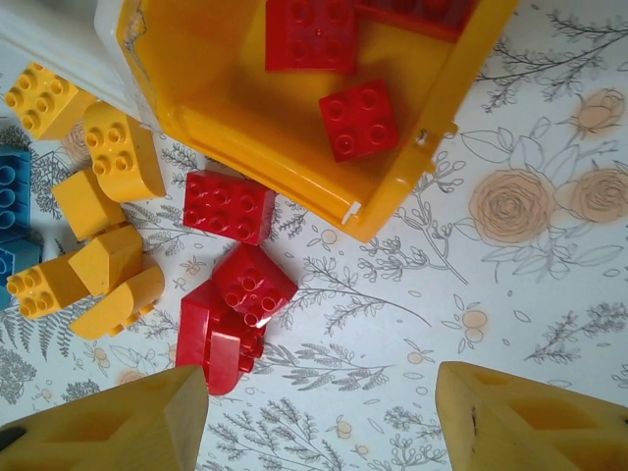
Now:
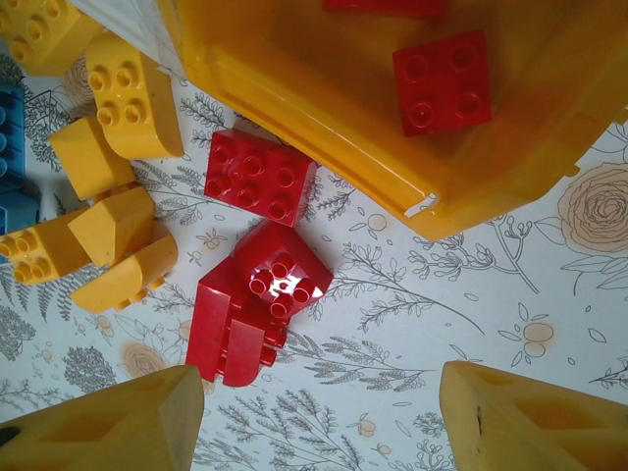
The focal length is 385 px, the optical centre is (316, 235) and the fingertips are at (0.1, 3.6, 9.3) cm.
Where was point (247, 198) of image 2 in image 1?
[218, 224]
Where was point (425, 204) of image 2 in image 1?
[352, 211]
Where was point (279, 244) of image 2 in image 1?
[247, 262]
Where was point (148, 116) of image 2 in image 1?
[134, 164]
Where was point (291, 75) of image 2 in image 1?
[244, 122]
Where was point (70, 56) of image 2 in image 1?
[69, 122]
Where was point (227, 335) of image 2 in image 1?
[208, 346]
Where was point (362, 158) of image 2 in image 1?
[301, 180]
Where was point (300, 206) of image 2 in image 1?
[264, 229]
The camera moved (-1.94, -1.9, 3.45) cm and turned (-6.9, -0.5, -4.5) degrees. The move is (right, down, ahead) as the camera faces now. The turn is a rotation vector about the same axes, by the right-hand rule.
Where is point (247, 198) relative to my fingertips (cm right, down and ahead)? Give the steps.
Match in image 1: (218, 224)
Lens distortion: small
Corrected for the turn = (218, 224) rotated by (6.9, 0.5, 4.5) degrees = (223, 170)
Disparity in y = 170 - 198 = -28 px
Pixels from centre = 170 - 235 = -65 px
Depth = (focal length * move down - pixels from centre * move ahead) / disparity = (385 * (-1.9) - (-65) * 3.45) / (-28) = (-731.5 - (-224.25)) / (-28) = -507.25 / (-28) = 18.1 cm
Right of the camera = (x - centre x) * depth / focal length = (247 - 316) * 18.1 / 385 = -3.2 cm
Down from the camera = (y - centre y) * depth / focal length = (198 - 235) * 18.1 / 385 = -1.7 cm
From the fingertips = (right, down, depth) - fingertips = (-3.2, -1.7, 18.1) - (0.1, 3.6, 9.3) = (-3.3, -5.3, 8.8) cm
Is that point where the fingertips would close? no
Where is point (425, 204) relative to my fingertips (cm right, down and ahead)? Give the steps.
Match in image 1: (352, 211)
Lens distortion: small
Corrected for the turn = (352, 211) rotated by (6.9, 0.5, 4.5) degrees = (360, 167)
Disparity in x = 360 - 425 = -65 px
Pixels from centre = 360 - 316 = 44 px
Depth = (focal length * move right - pixels from centre * move ahead) / disparity = (385 * (-1.94) - 44 * 3.45) / (-65) = (-746.9 - 151.8) / (-65) = -898.7 / (-65) = 13.8 cm
Right of the camera = (x - centre x) * depth / focal length = (425 - 316) * 13.8 / 385 = 3.9 cm
Down from the camera = (y - centre y) * depth / focal length = (204 - 235) * 13.8 / 385 = -1.1 cm
From the fingertips = (right, down, depth) - fingertips = (3.9, -1.1, 13.8) - (0.1, 3.6, 9.3) = (3.8, -4.7, 4.5) cm
Is that point where the fingertips would close? no
